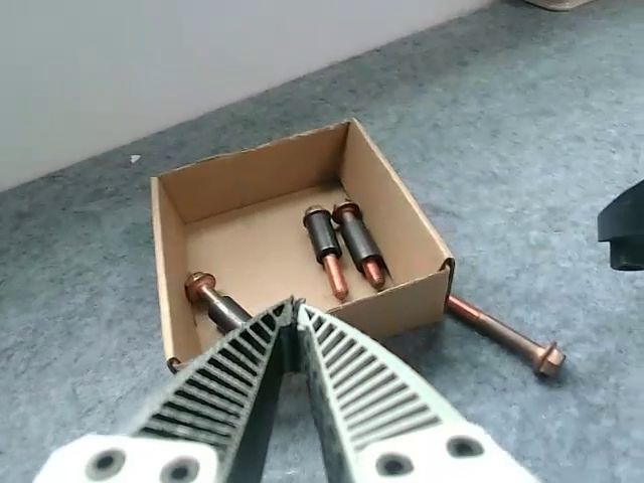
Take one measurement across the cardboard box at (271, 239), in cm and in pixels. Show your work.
True span ≈ 15.8 cm
Edges: (156, 254), (427, 221)
Span in pixels = √((427 - 156)² + (254 - 221)²) = 273 px
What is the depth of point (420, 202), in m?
0.343
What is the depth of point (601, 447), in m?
0.216
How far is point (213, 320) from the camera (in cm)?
28.0
